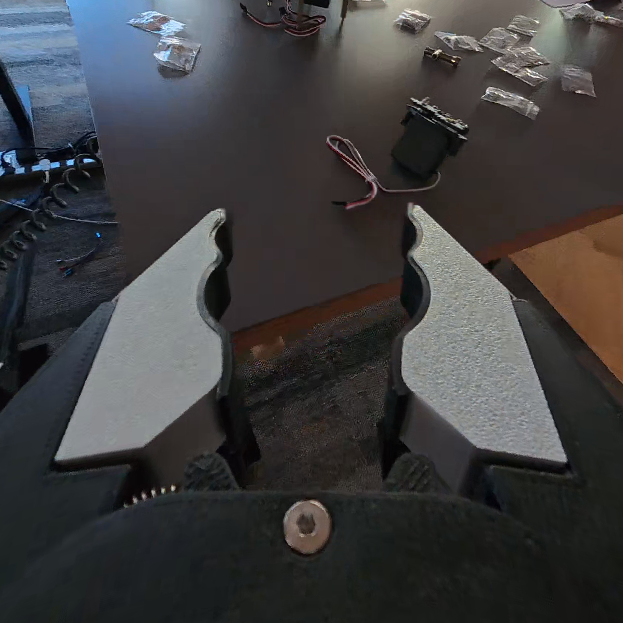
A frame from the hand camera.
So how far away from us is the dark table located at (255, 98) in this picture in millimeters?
371 millimeters

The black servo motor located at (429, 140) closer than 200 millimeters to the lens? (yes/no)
no

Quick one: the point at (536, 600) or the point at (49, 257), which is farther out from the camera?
the point at (49, 257)

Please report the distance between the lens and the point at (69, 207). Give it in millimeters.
1567 millimeters

